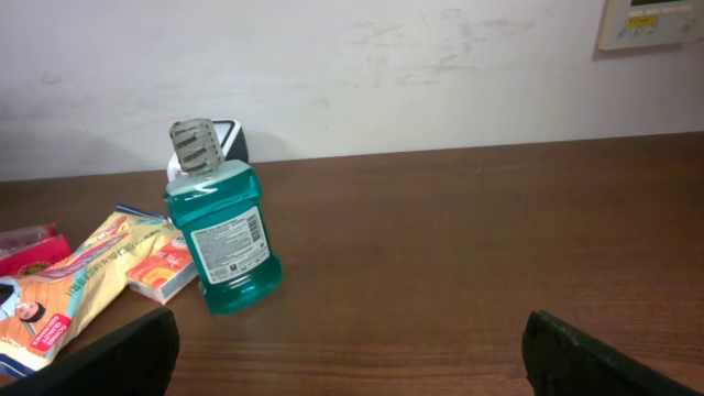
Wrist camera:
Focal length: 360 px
* **Euclidean distance to the yellow wipes pack from fingertips:** 33.8 cm
* **sideways move to the bottle:** left: 10.9 cm
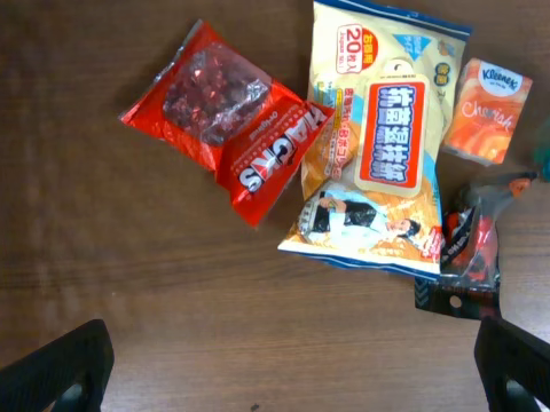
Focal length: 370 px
* **Euclidean distance to the packet near column 215, row 108 from fingertips:** 24.5 cm
